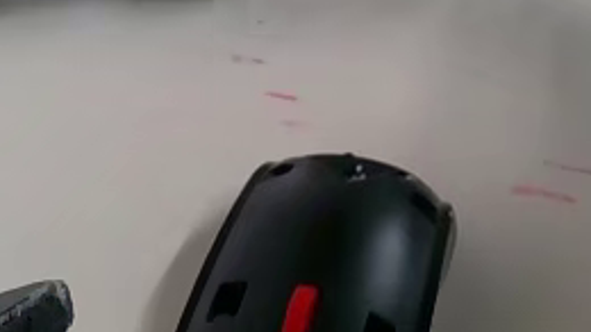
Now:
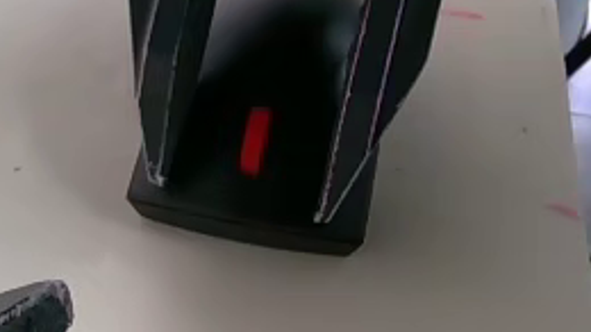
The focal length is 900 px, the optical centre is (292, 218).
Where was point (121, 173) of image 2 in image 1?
out of view
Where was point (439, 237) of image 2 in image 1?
out of view
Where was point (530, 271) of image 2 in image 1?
out of view
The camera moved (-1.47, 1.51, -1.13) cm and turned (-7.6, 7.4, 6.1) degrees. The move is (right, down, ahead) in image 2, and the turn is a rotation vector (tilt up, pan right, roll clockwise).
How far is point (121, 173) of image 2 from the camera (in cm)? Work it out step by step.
Match in image 1: out of view, so can't triangulate
Depth by eye ≈ 22.9 cm
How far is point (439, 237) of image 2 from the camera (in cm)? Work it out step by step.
Match in image 1: out of view, so can't triangulate
Depth by eye ≈ 22.1 cm
